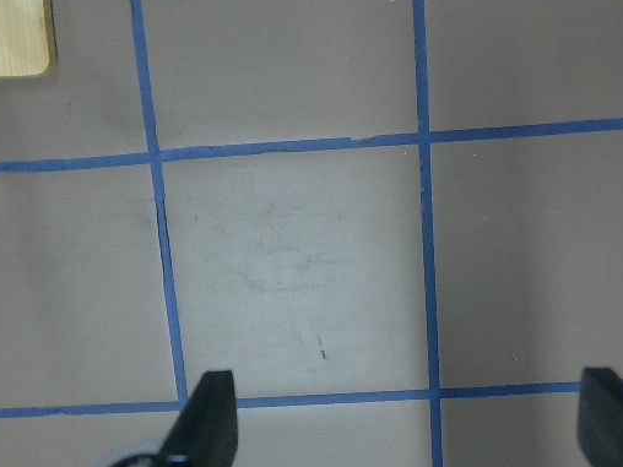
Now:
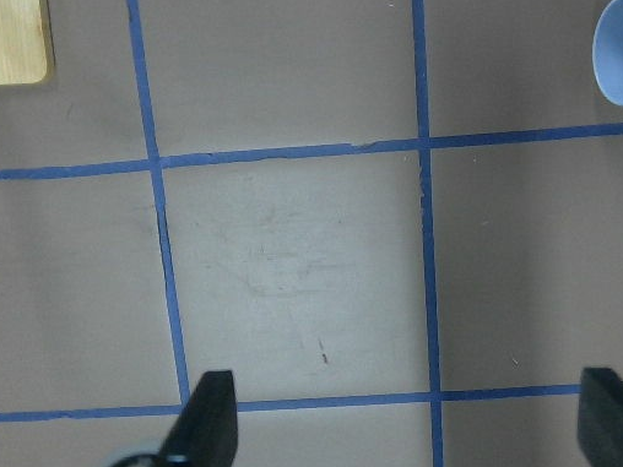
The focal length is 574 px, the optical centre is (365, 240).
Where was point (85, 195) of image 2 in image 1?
[84, 188]
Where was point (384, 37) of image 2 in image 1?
[384, 32]
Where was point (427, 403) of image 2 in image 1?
[426, 401]
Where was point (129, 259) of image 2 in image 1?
[128, 252]
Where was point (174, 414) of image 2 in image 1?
[173, 412]
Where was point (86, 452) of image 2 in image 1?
[81, 449]
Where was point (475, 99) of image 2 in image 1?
[475, 94]
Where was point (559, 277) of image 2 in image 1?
[559, 273]
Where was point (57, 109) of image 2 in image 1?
[58, 102]
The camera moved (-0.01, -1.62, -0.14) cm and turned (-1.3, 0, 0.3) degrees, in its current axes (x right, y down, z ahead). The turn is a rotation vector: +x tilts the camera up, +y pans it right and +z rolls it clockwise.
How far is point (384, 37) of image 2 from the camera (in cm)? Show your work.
Same point in image 1: (384, 32)
Lens distortion: small
With the camera's turn undone = (384, 32) rotated by (1.3, 0, -0.3) degrees = (383, 17)
Shift in y = 17 - 37 = -20 px
Pixels from centre = 17 - 240 = -223 px
Depth = (focal length * move down - pixels from centre * move ahead) / shift = (574 * (-1.62) - (-223) * (-0.14)) / (-20) = (-929.88 - 31.22) / (-20) = -961.1 / (-20) = 48.1 cm
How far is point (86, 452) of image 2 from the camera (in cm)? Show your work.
Same point in image 1: (81, 449)
Lens distortion: small
With the camera's turn undone = (81, 449) rotated by (1.3, 0, -0.3) degrees = (84, 436)
Shift in y = 436 - 452 = -16 px
Pixels from centre = 436 - 240 = 196 px
Depth = (focal length * move down - pixels from centre * move ahead) / shift = (574 * (-1.62) - 196 * (-0.14)) / (-16) = (-929.88 - (-27.44)) / (-16) = -902.44 / (-16) = 56.4 cm
